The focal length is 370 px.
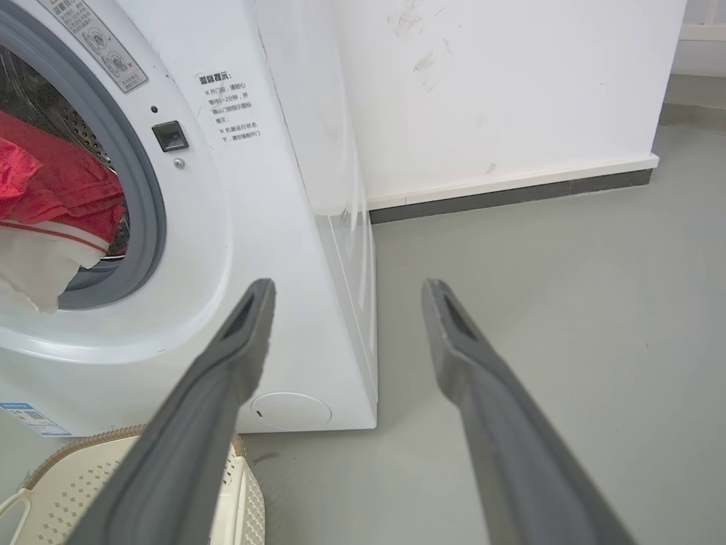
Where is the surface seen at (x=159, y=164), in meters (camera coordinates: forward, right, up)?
(0.309, -0.176, 0.093)

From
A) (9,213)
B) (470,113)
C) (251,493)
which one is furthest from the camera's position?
(470,113)

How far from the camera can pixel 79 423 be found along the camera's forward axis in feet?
1.91

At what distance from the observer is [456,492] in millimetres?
499

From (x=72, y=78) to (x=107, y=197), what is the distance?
12.8cm

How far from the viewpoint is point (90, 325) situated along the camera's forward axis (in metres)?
0.45

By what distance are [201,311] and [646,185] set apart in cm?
105.6

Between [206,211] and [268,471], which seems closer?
[206,211]

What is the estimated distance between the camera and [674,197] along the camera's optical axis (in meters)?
0.88

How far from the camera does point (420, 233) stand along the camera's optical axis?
966 mm

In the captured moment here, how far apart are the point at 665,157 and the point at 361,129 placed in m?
0.82

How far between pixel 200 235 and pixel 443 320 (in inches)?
12.48

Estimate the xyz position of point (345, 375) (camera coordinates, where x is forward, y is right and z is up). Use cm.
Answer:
(46.9, -2.3, -12.9)

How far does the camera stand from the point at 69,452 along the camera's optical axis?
46.4cm

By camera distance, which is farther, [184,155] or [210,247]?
[210,247]

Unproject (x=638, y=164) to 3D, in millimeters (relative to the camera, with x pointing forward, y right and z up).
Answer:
(896, 650, 255)

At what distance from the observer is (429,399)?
1.997ft

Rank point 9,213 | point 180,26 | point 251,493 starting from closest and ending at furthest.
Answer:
point 180,26
point 9,213
point 251,493

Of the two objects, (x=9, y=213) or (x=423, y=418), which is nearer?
(x=9, y=213)

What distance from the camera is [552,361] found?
621 mm

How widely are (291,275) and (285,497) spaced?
36.5 cm

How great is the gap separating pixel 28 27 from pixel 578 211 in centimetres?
100.3

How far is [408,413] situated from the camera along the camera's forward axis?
0.60 metres
